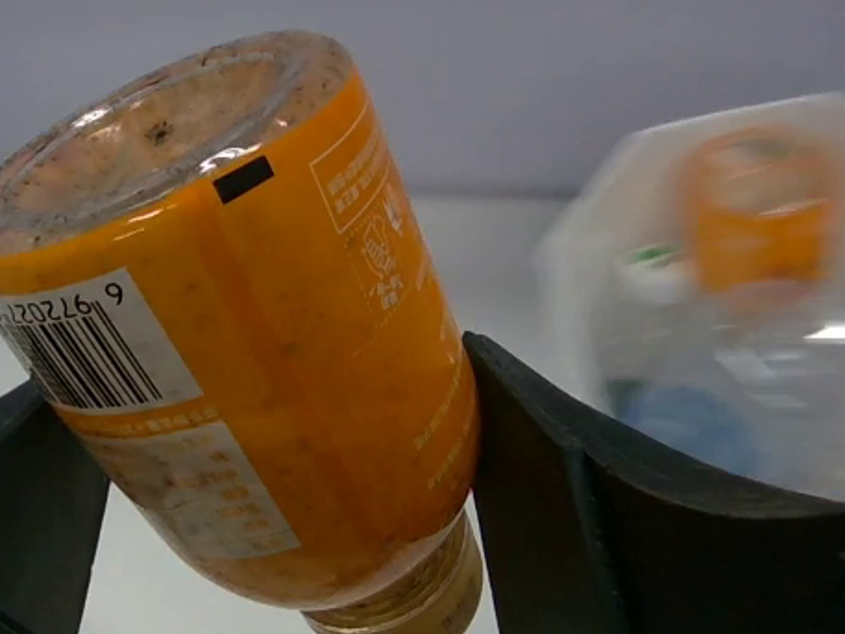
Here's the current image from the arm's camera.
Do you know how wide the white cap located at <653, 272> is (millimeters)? 37 mm.
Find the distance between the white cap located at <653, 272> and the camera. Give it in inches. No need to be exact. 15 in.
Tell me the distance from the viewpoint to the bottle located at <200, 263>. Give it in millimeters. 78 mm.
